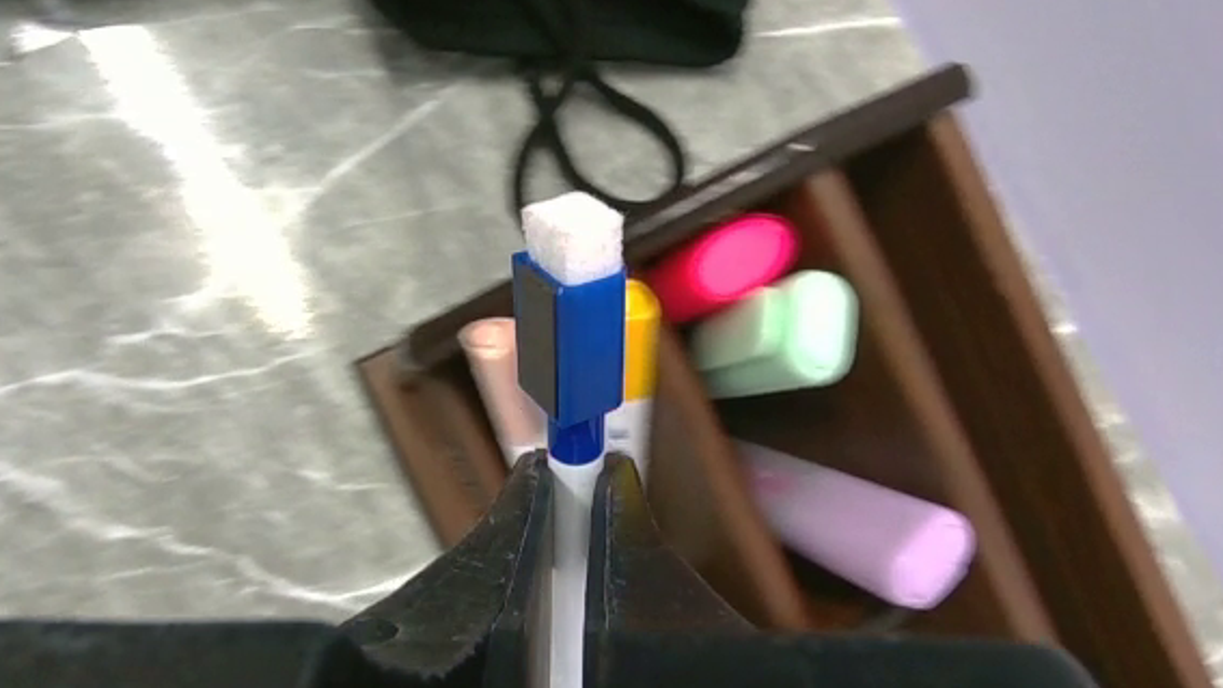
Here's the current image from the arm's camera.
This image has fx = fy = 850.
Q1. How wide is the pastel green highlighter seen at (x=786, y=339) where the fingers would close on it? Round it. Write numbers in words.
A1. two centimetres

